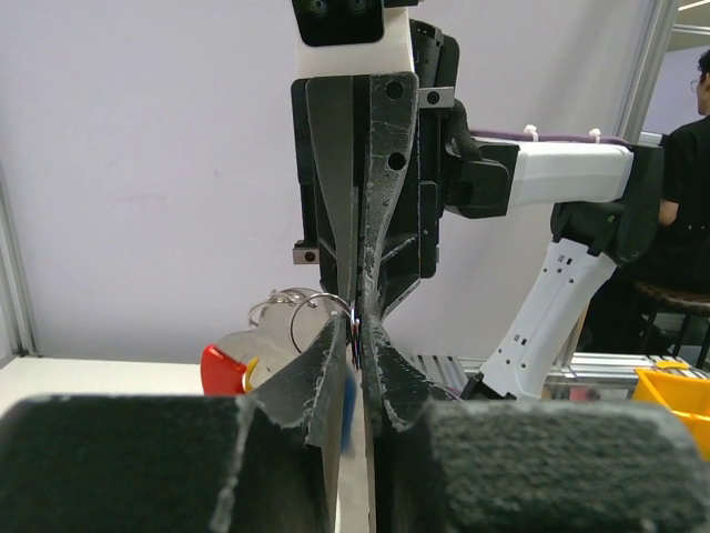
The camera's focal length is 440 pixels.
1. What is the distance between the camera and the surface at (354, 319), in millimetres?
161
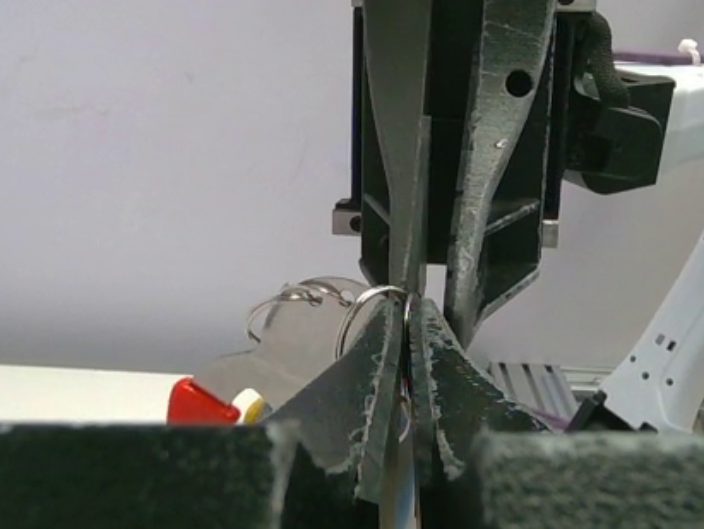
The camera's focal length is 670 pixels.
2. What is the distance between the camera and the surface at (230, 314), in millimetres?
810
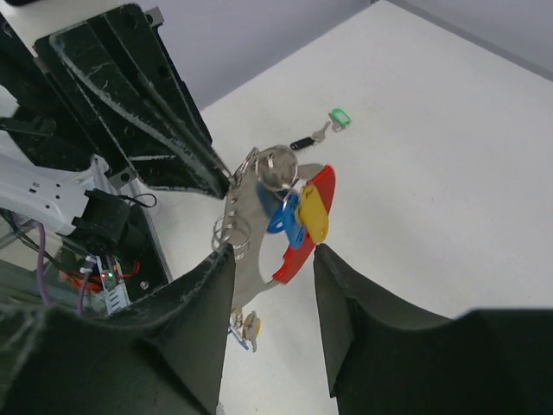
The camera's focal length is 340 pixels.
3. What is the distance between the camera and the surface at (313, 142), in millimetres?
620
